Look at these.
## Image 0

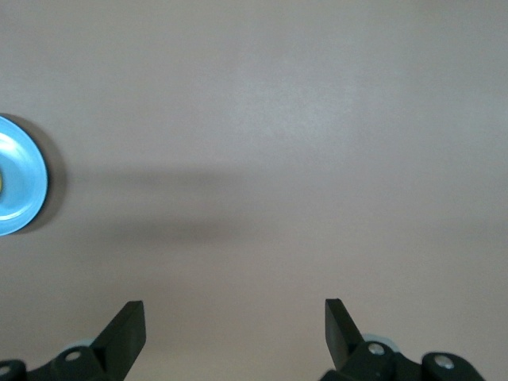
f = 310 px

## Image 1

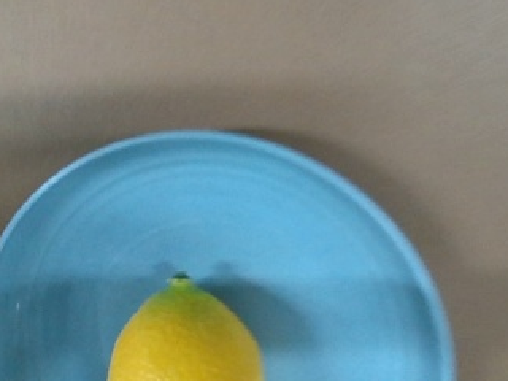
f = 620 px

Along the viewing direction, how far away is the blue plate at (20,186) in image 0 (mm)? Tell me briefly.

About 500 millimeters.

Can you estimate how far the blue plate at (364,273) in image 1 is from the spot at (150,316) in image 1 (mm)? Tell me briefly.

88 millimeters

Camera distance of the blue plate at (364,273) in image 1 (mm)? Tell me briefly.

Around 252 millimeters.

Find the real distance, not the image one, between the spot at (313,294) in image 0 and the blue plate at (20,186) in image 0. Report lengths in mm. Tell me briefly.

I get 535 millimeters.

